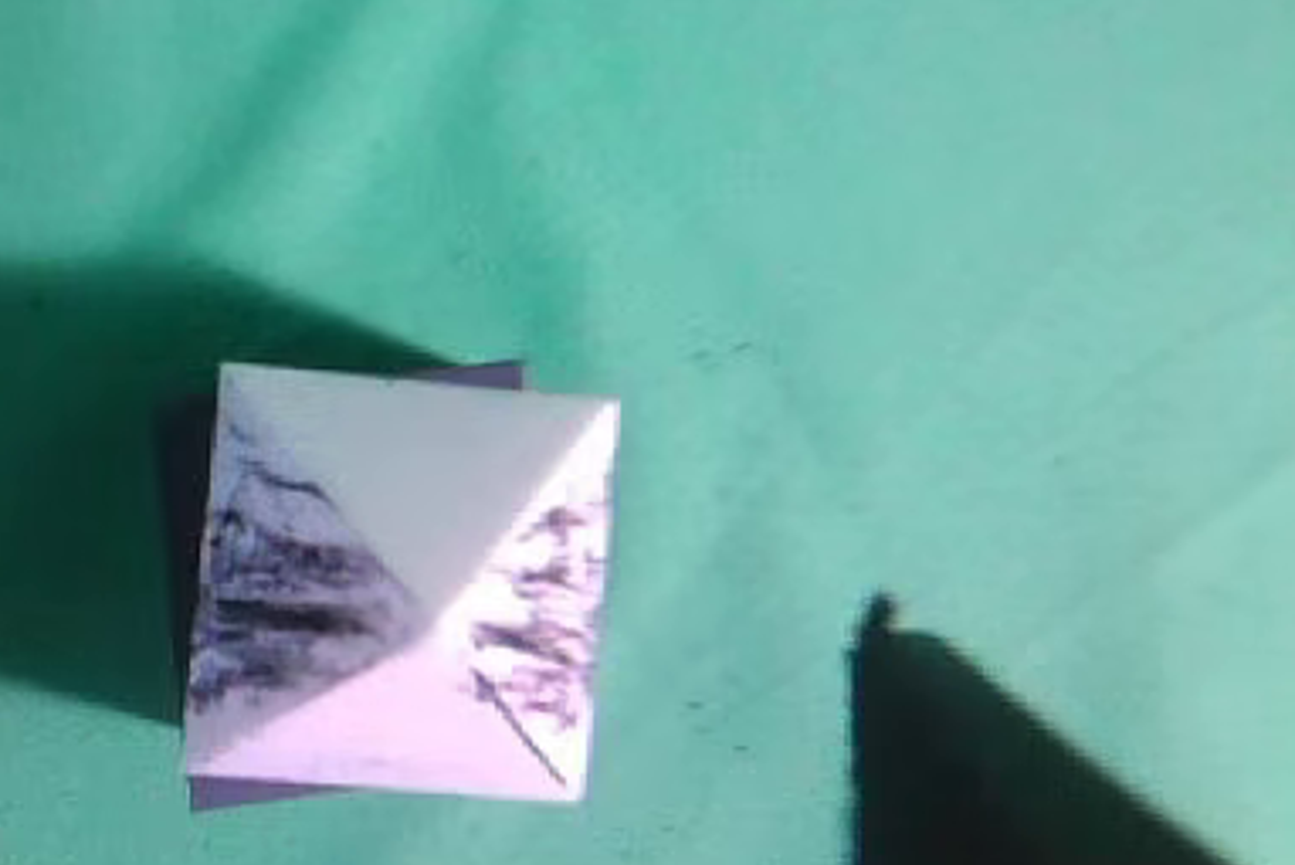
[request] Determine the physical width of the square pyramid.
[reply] 0.059 m
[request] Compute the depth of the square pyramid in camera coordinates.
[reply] 0.240 m
